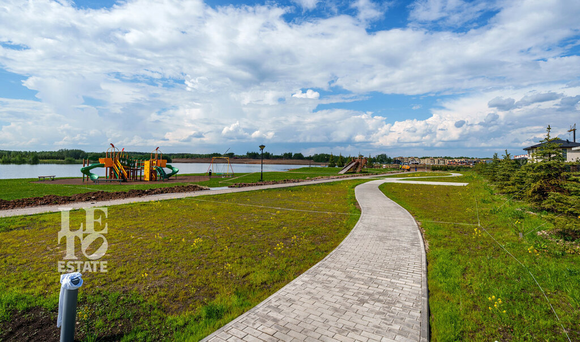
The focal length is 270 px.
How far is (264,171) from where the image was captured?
44.6 m

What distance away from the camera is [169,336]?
338 cm

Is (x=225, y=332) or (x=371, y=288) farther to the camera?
(x=371, y=288)

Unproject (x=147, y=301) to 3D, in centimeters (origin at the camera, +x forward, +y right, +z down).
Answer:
(411, -219, 200)

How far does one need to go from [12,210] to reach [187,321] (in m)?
11.9

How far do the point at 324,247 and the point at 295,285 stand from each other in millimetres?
2241

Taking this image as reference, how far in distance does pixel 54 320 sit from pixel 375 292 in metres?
4.66

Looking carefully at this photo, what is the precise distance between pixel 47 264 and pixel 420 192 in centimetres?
1821

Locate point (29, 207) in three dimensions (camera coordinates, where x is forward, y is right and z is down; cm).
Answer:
(1148, -1119, 156)

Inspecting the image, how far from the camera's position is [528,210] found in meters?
9.75

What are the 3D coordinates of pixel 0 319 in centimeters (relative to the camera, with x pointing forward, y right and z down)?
(356, -386, 198)

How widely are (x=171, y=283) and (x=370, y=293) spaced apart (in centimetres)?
343

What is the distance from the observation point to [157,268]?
5.30m

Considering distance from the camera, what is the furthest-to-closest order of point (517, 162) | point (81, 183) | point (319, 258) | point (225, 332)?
point (81, 183) > point (517, 162) > point (319, 258) > point (225, 332)

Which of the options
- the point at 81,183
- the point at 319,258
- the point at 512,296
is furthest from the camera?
the point at 81,183

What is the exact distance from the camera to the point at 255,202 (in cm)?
1354

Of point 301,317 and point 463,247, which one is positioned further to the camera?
point 463,247

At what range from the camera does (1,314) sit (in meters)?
3.64

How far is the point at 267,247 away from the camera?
6.68 m

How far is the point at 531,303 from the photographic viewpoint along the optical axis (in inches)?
162

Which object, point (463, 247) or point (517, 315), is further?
point (463, 247)

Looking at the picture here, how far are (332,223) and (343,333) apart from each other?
19.5 feet

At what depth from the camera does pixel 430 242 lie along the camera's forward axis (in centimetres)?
710
